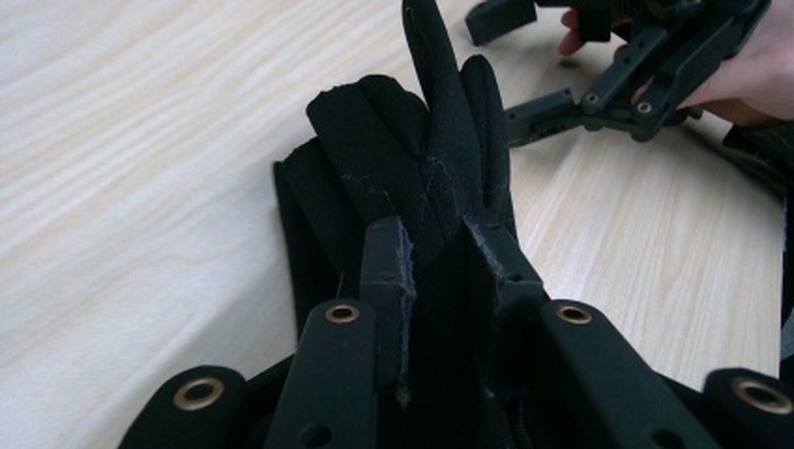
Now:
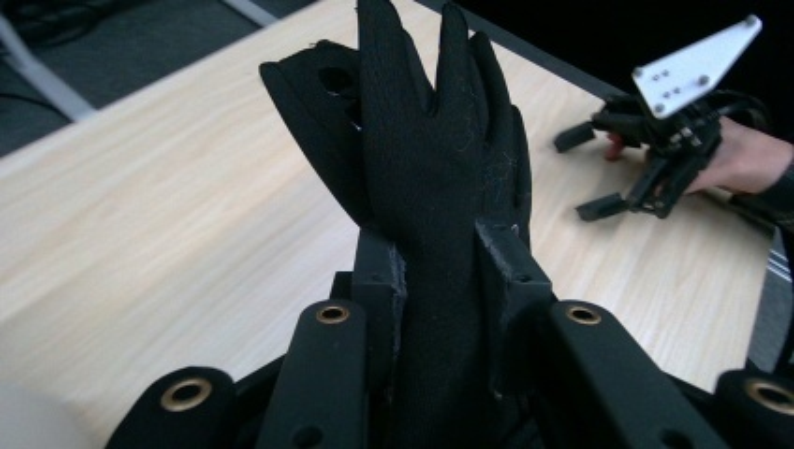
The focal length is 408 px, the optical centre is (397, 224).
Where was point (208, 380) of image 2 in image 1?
on the gripper
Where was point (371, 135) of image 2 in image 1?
moved
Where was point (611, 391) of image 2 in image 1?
on the gripper
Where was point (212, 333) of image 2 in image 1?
out of view
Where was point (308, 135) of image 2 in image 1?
moved
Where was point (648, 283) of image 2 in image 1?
[619, 279]
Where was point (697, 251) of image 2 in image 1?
[689, 220]
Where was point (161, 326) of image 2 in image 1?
out of view
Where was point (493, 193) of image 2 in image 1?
moved
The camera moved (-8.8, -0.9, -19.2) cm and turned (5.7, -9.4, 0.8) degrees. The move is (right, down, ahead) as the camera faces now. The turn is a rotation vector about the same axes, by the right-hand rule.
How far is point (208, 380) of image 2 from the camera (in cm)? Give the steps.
In image 1: it moves with the camera, so can't triangulate
Depth ≈ 6.1 cm
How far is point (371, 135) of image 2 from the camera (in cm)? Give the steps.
In image 1: it moved, so can't triangulate
Depth ≈ 9.8 cm
